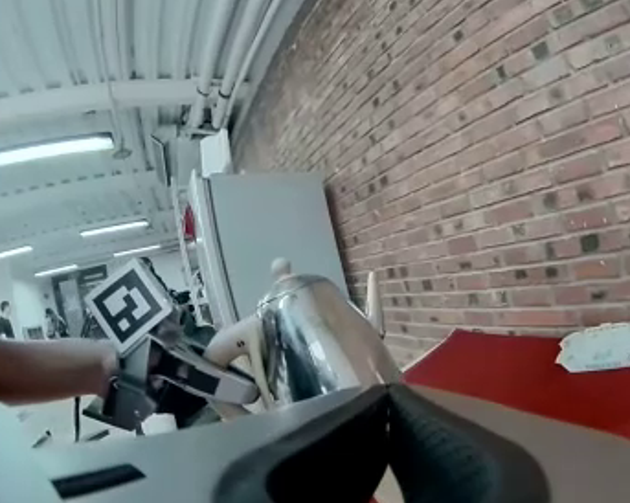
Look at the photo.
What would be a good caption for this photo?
A gripper and a shiny metal kettle beside a brick wall.
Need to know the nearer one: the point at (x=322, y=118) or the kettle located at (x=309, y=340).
Between the point at (x=322, y=118) and the kettle located at (x=309, y=340), the lens is nearest to the kettle located at (x=309, y=340).
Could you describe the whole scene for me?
The view is tilted, with dark gripper fingers at the bottom edge and a shiny metal kettle just beyond them. On the left, a person's arm reaches toward a device carrying a black-and-white square marker, while a red surface lies to the right. Behind are a brick wall, a tall pale grey box-like unit, and a white ceiling with pipes and strip lights.
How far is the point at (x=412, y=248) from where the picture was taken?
In camera coordinates, the point at (x=412, y=248) has a depth of 36.8 in.
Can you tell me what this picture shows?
A shiny metal kettle with a pale handle is held near a gripper marked with a black-and-white square tag, in a room with a brick wall.
